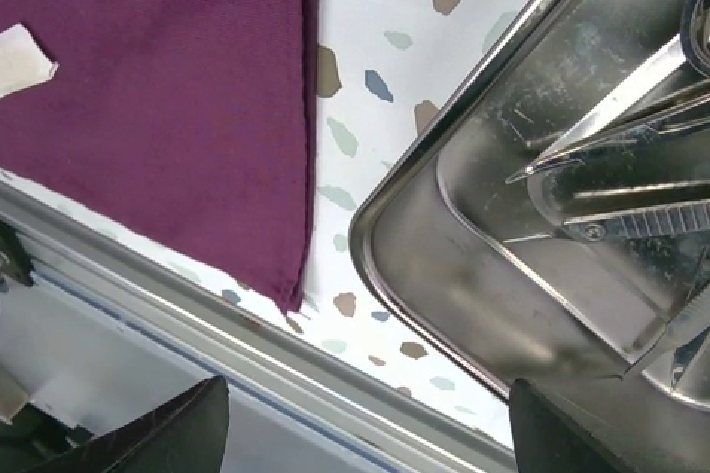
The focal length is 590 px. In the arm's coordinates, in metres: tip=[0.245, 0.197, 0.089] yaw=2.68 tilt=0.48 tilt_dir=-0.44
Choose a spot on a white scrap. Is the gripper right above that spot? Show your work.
White scrap: at (9, 63)
Spot straight below the gripper: (483, 202)
Offset right in the picture ≈ -0.226 m
Offset up in the picture ≈ -0.004 m
Picture right, in the arm's axes = (cos(yaw), sin(yaw)) = (cos(2.68), sin(2.68)) = (-0.895, 0.445)
Picture up, in the arm's axes = (-sin(yaw), cos(yaw)) = (-0.445, -0.895)
Move = offset right * picture right + offset up * picture up = -0.226 * (-0.895, 0.445) + (-0.004) * (-0.445, -0.895) = (0.204, -0.097) m
Goal = tip + move = (0.245, 0.197) + (0.204, -0.097) = (0.449, 0.100) m
Length of the move = sqrt(0.204^2 + (-0.097)^2) = 0.226 m
Lined up (within 0.02 m)? 0.226 >= 0.02, so no
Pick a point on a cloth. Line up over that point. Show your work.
Cloth: at (171, 121)
Spot straight below the gripper: (483, 202)
Offset right in the picture ≈ -0.133 m
Offset up in the picture ≈ -0.007 m (as if seen from straight overhead; perspective puts the point's pixel above the landing spot)
Picture right, in the arm's axes = (cos(yaw), sin(yaw)) = (cos(2.68), sin(2.68)) = (-0.895, 0.445)
Picture up, in the arm's axes = (-sin(yaw), cos(yaw)) = (-0.445, -0.895)
Move = offset right * picture right + offset up * picture up = -0.133 * (-0.895, 0.445) + (-0.007) * (-0.445, -0.895) = (0.122, -0.053) m
Goal = tip + move = (0.245, 0.197) + (0.122, -0.053) = (0.367, 0.144) m
Length of the move = sqrt(0.122^2 + (-0.053)^2) = 0.133 m
Lined up before moving (within 0.02 m)? 0.133 >= 0.02, so no
